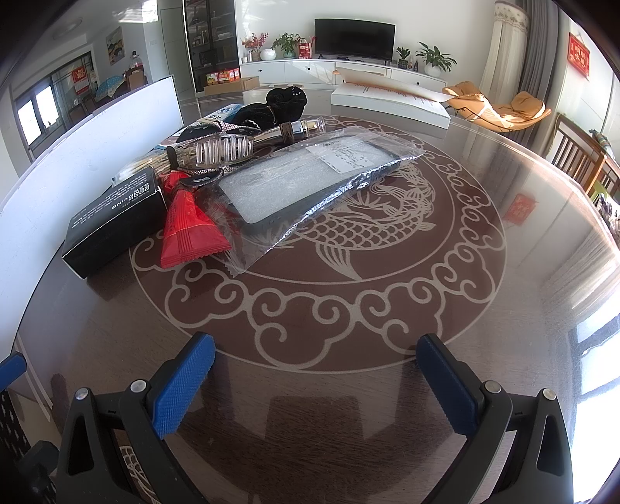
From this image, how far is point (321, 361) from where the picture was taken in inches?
4.33

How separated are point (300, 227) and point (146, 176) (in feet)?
0.473

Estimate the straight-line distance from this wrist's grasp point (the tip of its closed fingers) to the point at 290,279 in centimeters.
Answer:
3.3

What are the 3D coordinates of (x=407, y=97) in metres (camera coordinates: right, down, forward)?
(0.172, -0.311, 0.339)

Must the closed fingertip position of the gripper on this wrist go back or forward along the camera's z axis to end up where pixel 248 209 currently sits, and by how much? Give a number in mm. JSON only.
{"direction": "forward", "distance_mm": 30}

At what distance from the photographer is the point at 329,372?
10.6cm

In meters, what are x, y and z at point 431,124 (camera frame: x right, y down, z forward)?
(0.201, -0.240, 0.321)

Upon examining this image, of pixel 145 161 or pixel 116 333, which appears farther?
pixel 145 161

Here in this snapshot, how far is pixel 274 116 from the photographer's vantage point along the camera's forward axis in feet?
0.843

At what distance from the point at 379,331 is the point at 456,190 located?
0.173 meters

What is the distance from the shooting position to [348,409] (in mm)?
95

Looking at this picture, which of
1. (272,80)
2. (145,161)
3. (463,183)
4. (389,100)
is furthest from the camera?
(272,80)

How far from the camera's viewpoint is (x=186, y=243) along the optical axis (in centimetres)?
12.9

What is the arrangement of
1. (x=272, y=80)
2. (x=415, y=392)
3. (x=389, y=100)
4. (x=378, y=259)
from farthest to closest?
1. (x=272, y=80)
2. (x=389, y=100)
3. (x=378, y=259)
4. (x=415, y=392)

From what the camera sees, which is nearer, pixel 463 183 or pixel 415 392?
pixel 415 392

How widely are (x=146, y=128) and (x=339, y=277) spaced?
1.103 feet

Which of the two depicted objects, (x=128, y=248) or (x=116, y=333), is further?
(x=128, y=248)

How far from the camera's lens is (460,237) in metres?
0.161

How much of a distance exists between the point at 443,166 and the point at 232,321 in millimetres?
263

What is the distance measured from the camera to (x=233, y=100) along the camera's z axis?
41.7cm

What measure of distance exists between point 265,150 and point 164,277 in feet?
0.564

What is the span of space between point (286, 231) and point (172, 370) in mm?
108

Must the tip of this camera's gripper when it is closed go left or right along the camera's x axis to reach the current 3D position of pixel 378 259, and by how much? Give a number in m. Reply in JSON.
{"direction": "right", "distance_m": 0.040}

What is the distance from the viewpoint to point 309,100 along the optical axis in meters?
0.374

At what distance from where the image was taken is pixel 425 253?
0.494 feet

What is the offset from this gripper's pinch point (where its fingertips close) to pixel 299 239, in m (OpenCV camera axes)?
(-0.011, -0.053, 0.029)

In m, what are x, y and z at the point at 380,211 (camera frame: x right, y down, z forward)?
(0.051, -0.040, 0.175)
